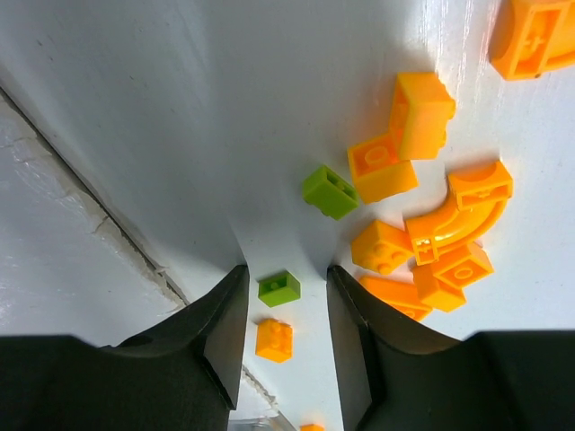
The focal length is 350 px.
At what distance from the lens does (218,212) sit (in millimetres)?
124

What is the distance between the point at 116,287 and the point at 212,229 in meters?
0.051

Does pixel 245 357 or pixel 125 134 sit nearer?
pixel 125 134

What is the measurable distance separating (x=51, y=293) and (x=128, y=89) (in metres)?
0.103

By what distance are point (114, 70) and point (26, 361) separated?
0.079 metres

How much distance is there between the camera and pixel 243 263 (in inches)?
5.72

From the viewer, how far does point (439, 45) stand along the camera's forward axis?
0.275 feet

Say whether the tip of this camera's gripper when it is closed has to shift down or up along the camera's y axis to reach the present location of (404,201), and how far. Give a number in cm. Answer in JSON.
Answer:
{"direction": "up", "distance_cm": 2.8}

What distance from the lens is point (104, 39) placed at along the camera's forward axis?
0.274ft

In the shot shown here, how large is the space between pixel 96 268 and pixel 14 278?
0.037m

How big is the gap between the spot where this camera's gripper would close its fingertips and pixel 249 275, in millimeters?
17

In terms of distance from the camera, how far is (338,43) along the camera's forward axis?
84 millimetres

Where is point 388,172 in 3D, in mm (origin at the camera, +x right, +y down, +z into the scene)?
(25, -12, 93)

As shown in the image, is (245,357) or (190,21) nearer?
(190,21)

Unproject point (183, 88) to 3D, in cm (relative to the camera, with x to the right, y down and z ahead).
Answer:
(-2.9, -3.5, 9.2)

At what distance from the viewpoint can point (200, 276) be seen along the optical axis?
0.498 ft

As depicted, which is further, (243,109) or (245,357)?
(245,357)

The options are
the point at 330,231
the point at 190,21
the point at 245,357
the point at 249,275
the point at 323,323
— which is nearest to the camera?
the point at 190,21

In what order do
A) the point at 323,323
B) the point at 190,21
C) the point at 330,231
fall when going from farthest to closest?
the point at 323,323
the point at 330,231
the point at 190,21

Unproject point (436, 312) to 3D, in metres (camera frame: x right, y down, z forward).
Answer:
(0.068, 0.045, 0.168)

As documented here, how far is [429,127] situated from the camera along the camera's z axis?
8.2 cm

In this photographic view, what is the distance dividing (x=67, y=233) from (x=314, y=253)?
0.291ft

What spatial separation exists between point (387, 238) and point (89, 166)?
100 mm

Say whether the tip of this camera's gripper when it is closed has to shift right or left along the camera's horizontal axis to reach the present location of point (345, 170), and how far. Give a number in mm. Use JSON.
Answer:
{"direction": "right", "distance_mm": 19}

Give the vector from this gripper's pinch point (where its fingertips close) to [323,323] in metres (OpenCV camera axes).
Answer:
(0.018, 0.031, 0.031)

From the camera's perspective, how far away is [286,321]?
0.586 feet

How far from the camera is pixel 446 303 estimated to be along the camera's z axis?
13.7 cm
